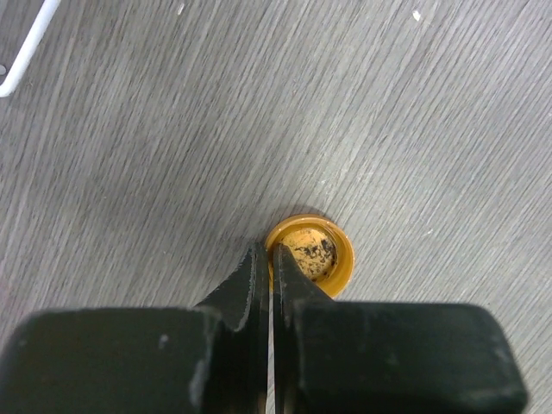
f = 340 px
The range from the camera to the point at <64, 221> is 5.8 in.
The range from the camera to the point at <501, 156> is 5.8 in.
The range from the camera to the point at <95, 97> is 5.2 in.
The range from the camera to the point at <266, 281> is 4.0 in.
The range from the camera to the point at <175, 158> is 5.6 in.
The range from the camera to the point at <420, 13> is 5.1 in.
